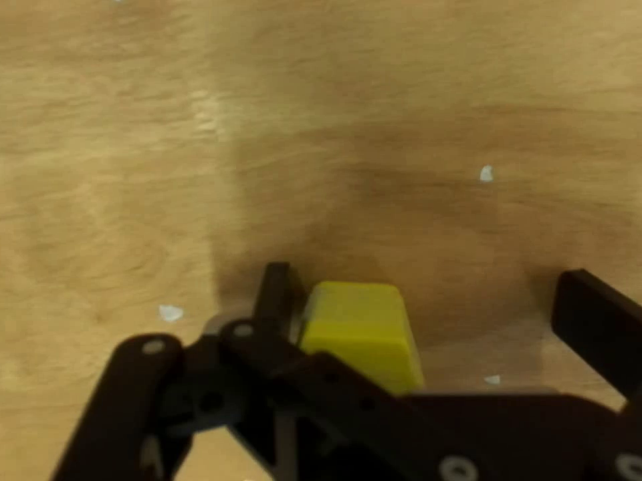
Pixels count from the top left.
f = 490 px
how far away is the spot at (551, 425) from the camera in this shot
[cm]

8.6 cm

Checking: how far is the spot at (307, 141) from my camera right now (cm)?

15.4 cm

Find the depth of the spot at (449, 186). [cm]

15.3 cm

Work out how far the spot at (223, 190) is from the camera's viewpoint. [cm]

15.9 cm

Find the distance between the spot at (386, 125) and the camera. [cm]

15.1 cm

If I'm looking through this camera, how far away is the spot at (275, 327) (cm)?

12.2 cm

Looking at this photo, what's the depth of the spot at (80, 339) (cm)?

17.8 cm

